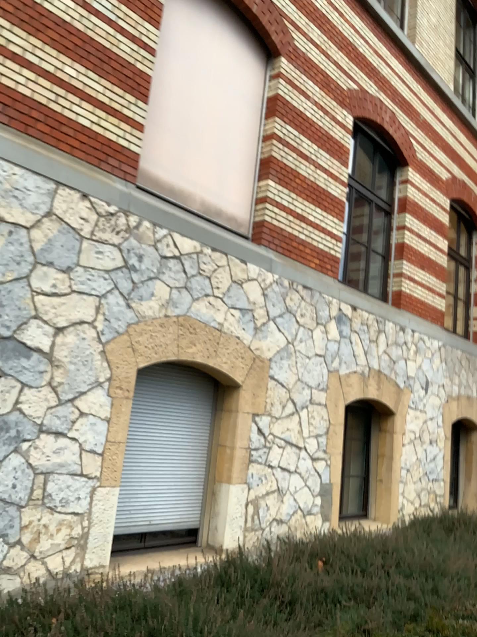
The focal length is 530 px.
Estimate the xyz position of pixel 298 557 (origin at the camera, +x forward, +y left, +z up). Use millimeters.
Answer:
(3760, -428, -1736)

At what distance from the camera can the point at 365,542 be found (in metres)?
4.42

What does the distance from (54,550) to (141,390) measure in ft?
4.87

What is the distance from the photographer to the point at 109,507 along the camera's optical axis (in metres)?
4.31

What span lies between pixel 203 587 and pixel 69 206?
288 centimetres

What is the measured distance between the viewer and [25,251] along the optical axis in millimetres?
3893

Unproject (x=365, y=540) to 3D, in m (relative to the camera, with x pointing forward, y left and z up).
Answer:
(4.50, -1.08, -1.93)

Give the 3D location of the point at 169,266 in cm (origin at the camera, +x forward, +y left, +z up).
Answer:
(487, 63, 41)

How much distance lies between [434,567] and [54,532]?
283cm

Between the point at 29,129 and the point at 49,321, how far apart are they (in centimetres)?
148

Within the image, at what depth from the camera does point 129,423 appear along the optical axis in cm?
478

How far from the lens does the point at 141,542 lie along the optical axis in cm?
492

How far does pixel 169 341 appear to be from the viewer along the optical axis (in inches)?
188

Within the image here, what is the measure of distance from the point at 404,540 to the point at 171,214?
355 cm

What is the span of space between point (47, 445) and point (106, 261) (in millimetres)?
1514

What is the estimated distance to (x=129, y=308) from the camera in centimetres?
455

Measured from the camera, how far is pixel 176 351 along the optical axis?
4812 mm

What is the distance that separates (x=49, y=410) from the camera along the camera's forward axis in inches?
155
